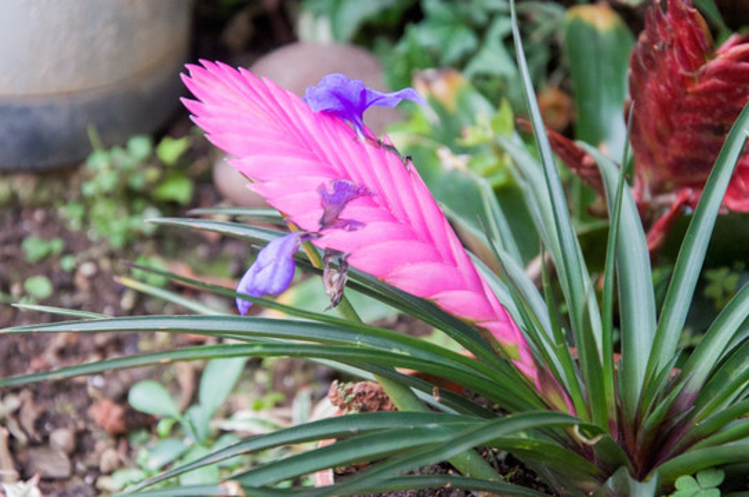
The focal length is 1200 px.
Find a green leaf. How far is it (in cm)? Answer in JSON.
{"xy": [314, 434], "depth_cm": 32.5}
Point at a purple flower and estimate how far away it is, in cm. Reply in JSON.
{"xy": [353, 98], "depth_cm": 33.7}
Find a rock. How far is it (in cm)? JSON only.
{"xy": [297, 80], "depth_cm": 71.1}
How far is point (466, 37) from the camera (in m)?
0.720
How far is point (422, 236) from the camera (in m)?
0.331
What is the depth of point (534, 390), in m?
0.362
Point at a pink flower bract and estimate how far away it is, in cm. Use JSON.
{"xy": [365, 163], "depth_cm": 33.0}
